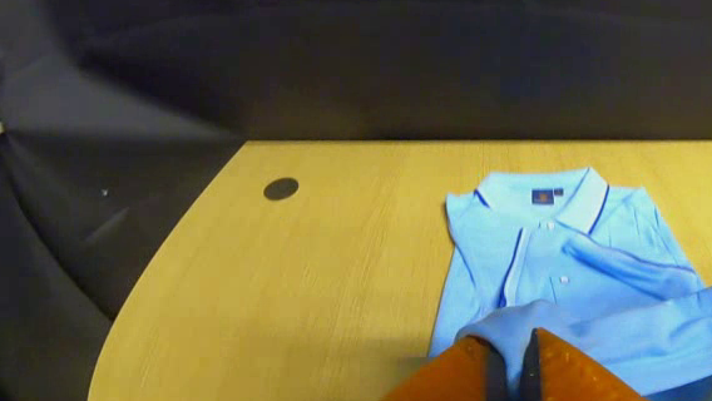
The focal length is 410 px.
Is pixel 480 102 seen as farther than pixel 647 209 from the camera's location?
Yes

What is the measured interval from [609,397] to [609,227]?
0.366 meters

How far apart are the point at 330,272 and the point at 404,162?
228mm

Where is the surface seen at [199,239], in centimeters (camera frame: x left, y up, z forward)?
(21.5, -6.2, 51.2)

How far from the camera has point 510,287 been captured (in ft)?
1.133

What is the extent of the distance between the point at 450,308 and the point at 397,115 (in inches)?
12.56

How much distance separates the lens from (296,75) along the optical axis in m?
0.521

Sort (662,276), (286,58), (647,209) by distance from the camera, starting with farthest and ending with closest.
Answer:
(286,58), (647,209), (662,276)

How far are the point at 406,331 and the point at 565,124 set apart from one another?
388 mm

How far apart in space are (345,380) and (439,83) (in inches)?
15.92

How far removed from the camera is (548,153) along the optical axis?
52.3 cm

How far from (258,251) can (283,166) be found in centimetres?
19.1

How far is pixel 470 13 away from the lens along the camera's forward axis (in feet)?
1.287

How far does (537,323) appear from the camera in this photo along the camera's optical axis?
0.136m

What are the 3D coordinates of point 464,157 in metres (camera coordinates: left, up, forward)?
(-0.154, 0.070, 0.554)

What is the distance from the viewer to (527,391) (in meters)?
0.096

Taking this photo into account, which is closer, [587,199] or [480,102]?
[587,199]

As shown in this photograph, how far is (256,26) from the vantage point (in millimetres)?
461

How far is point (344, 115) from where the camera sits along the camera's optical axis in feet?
1.878

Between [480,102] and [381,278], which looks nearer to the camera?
[381,278]

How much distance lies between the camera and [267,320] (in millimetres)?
393

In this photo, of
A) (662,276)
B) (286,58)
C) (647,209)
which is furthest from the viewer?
(286,58)

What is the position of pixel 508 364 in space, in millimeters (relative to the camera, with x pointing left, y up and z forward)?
(-44, -62, 115)
